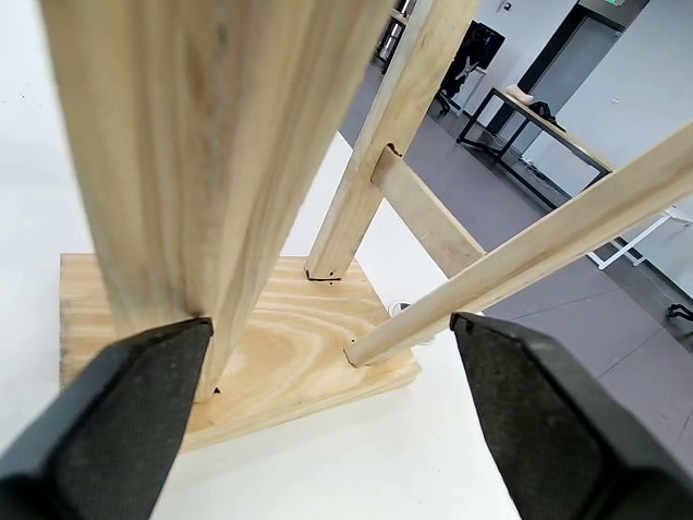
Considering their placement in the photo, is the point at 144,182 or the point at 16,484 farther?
the point at 144,182

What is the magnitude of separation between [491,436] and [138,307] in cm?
9.9

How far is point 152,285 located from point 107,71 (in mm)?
49

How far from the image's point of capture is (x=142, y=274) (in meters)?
0.08

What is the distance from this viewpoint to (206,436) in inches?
6.70

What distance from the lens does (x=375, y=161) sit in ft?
0.80

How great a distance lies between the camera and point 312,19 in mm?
64

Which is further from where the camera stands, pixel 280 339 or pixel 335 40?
pixel 280 339

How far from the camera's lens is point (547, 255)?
5.43 inches

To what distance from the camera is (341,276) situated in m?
0.31

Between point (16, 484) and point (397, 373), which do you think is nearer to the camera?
point (16, 484)

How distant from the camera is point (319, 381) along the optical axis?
0.22 m

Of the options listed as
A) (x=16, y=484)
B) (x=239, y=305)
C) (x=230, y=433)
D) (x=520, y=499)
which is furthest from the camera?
(x=230, y=433)

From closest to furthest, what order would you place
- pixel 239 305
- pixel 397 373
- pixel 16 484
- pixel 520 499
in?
1. pixel 16 484
2. pixel 520 499
3. pixel 239 305
4. pixel 397 373

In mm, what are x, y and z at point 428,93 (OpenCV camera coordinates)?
(53, -106, 225)

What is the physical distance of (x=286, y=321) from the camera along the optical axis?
24.5 centimetres

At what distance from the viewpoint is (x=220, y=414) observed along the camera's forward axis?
0.17 metres

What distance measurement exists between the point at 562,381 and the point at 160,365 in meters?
0.08

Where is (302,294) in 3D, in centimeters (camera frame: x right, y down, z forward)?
(-3.7, 3.0, 27.3)

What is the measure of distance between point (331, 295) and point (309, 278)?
1.00 inches

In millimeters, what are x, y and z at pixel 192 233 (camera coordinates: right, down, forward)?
(-37, -6, 79)

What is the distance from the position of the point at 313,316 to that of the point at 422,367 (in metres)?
0.11

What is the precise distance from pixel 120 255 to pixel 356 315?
0.22 metres
